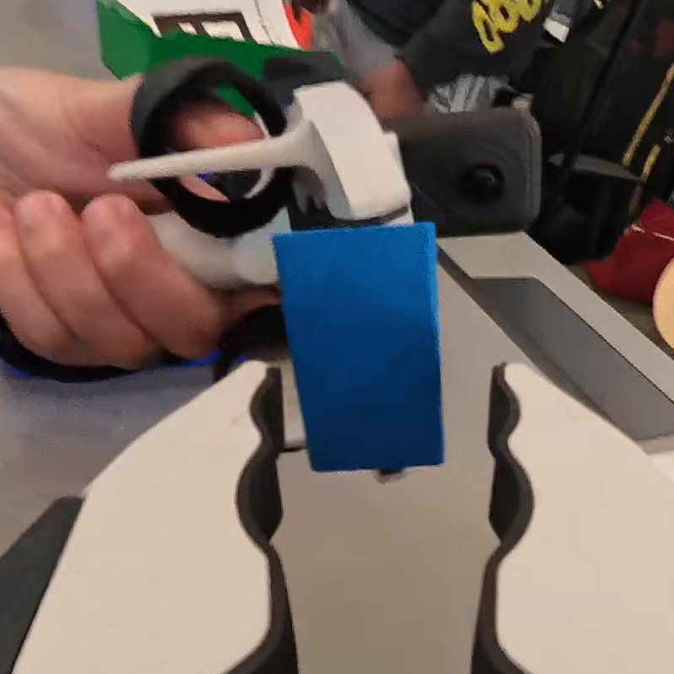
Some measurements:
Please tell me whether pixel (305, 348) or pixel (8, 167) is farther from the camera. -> Pixel (8, 167).
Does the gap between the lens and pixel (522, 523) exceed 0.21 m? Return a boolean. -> False
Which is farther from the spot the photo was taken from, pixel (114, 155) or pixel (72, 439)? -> Pixel (72, 439).
